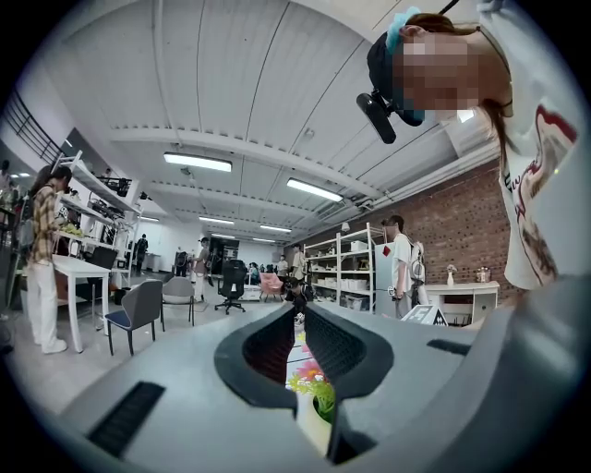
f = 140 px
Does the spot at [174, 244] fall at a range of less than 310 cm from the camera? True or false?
False
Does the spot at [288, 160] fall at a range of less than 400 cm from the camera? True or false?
True
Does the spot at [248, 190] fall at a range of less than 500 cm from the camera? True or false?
True
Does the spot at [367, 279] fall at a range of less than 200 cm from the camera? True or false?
False
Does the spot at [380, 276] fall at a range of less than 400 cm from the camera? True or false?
True
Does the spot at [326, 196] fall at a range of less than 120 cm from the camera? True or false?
False
